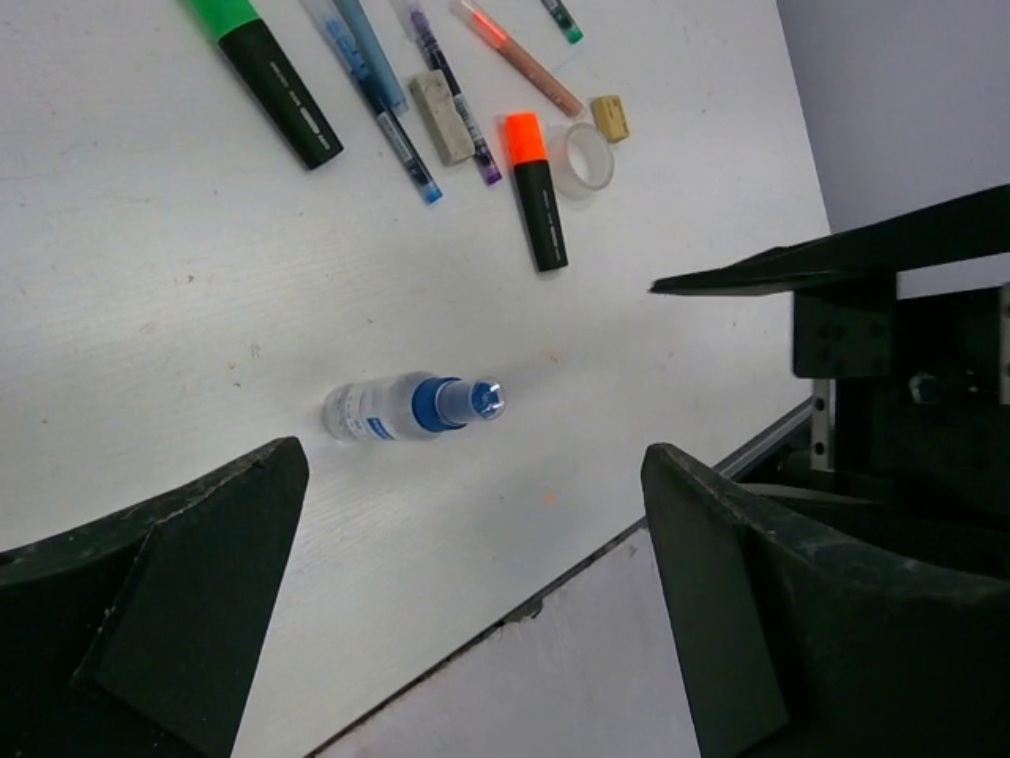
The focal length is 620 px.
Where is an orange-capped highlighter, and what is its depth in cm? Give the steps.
Position in the image: (527, 150)
Edge pixels: (519, 115), (551, 271)
Size in pixels = √((551 − 519)² + (271 − 115)²) = 159 px
Physical size ≈ 10.5 cm
Depth = focal length × physical size / size in pixels = 620 × 10.5 / 159 = 40.9 cm
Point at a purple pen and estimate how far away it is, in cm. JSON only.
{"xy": [430, 51], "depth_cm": 38.3}
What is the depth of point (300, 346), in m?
0.328
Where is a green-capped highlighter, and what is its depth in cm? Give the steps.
Position in the image: (237, 27)
Edge pixels: (249, 86), (287, 59)
Size in pixels = √((287 − 249)² + (86 − 59)²) = 47 px
Physical size ≈ 2.5 cm
Depth = focal length × physical size / size in pixels = 620 × 2.5 / 47 = 33.0 cm
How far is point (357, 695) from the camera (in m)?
0.334
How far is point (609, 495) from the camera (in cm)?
45.7
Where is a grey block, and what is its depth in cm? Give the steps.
Position in the image: (430, 87)
Edge pixels: (423, 73), (460, 160)
Size in pixels = √((460 − 423)² + (160 − 73)²) = 95 px
Physical size ≈ 5.5 cm
Depth = focal length × physical size / size in pixels = 620 × 5.5 / 95 = 35.9 cm
